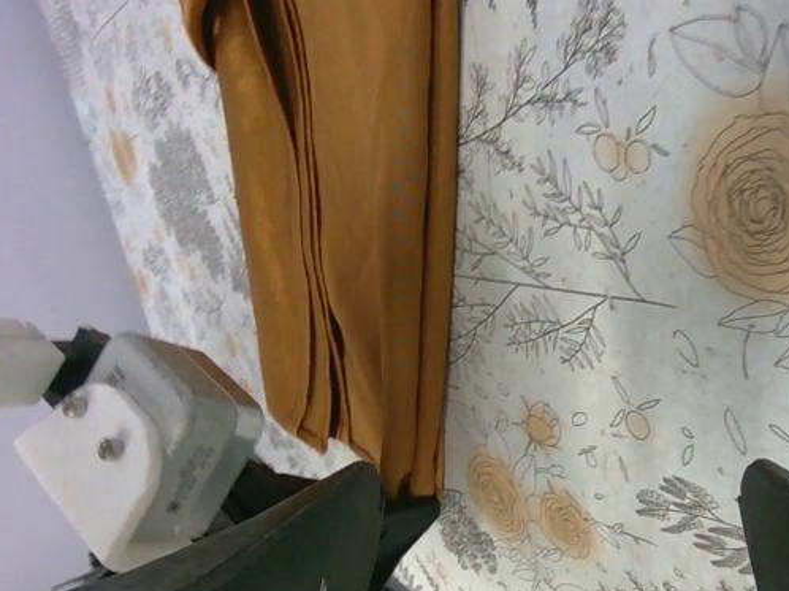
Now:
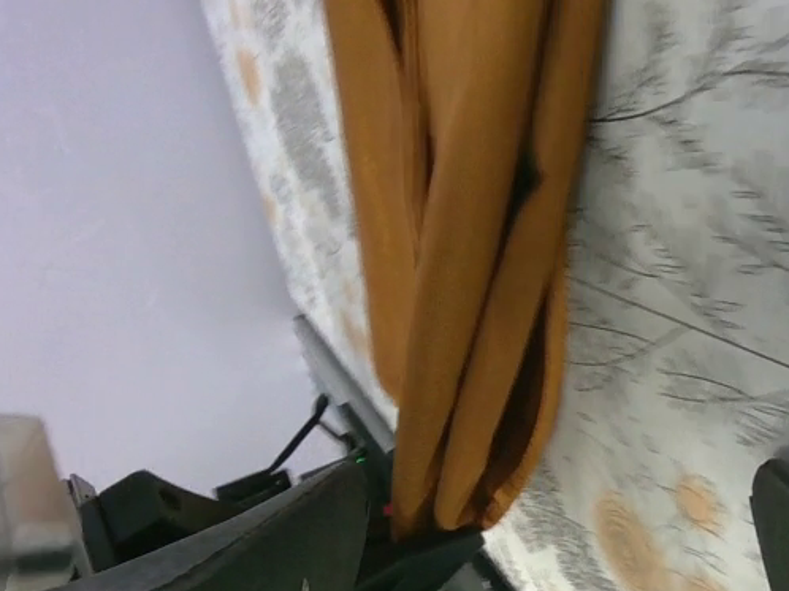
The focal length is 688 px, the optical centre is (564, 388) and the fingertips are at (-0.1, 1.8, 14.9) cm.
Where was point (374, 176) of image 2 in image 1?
[268, 234]
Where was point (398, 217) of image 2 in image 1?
[293, 265]
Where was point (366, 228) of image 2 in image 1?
[258, 283]
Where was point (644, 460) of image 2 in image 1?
[500, 405]
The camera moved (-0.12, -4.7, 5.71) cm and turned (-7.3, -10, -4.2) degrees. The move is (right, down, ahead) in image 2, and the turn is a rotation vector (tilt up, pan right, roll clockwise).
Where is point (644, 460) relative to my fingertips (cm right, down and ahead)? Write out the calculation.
Match in image 1: (500, 405)
Lens distortion: small
Corrected for the turn = (500, 405) rotated by (7.3, 10, 4.2) degrees = (623, 317)
Disparity in y = 317 - 460 = -143 px
Pixels from centre = 317 - 388 = -71 px
Depth = (focal length * move down - pixels from centre * move ahead) / disparity = (688 * (-4.7) - (-71) * 5.71) / (-143) = (-3233.6 - (-405.41)) / (-143) = -2828.19 / (-143) = 19.8 cm
Right of the camera = (x - centre x) * depth / focal length = (644 - 564) * 19.8 / 688 = 2.3 cm
Down from the camera = (y - centre y) * depth / focal length = (460 - 388) * 19.8 / 688 = 2.1 cm
From the fingertips = (right, down, depth) - fingertips = (2.3, 2.1, 19.8) - (-0.1, 1.8, 14.9) = (2.4, 0.3, 4.9) cm
If I closed now, would that point be between the fingertips? no
